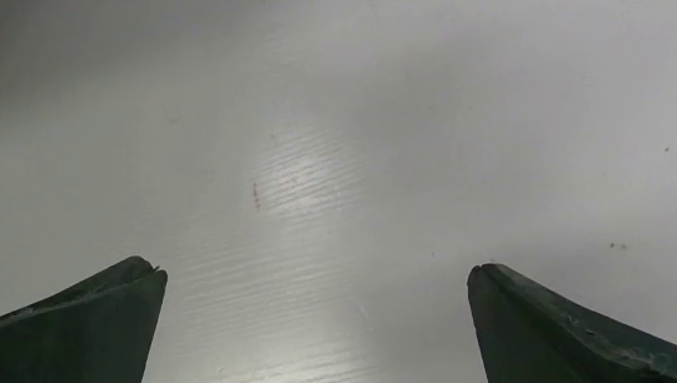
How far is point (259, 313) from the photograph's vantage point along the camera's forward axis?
0.999ft

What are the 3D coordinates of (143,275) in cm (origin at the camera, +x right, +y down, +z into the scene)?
(-4.9, 2.1, 13.2)

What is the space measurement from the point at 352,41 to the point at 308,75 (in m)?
0.032

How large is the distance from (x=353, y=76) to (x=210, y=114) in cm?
8.6

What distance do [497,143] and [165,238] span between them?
0.196 meters

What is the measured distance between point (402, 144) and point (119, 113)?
0.169 meters

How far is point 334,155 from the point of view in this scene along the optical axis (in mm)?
308

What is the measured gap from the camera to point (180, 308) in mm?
308

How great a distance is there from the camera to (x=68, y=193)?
1.045ft

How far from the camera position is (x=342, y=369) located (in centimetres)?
29.9

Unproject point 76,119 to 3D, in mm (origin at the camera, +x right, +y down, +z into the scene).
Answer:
(-158, -44, 321)

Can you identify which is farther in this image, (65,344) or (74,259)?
(74,259)

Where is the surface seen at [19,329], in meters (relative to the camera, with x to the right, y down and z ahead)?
(-0.053, 0.023, 0.087)

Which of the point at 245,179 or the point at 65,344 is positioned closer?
the point at 65,344

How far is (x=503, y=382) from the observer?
12.3 centimetres

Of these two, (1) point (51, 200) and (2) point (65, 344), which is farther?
(1) point (51, 200)

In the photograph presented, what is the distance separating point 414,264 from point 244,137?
0.121 metres

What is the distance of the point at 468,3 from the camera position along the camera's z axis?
12.14 inches

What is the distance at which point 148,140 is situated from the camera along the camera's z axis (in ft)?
1.040

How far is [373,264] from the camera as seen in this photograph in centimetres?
30.1

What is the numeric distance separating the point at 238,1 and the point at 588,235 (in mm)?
239
